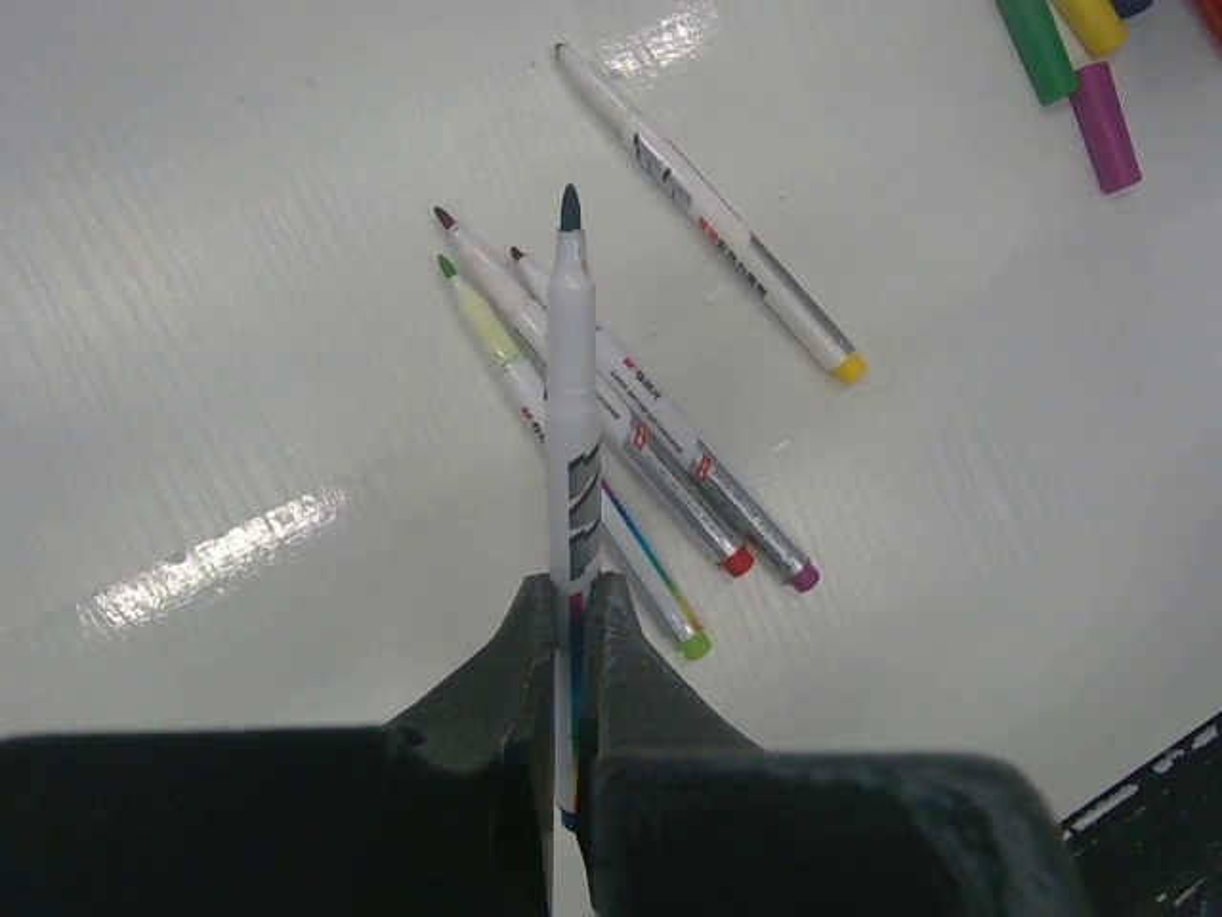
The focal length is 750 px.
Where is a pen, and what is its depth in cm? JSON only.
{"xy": [673, 172], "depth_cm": 21.0}
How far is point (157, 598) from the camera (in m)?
0.191
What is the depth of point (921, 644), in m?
0.240
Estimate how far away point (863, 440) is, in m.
0.233
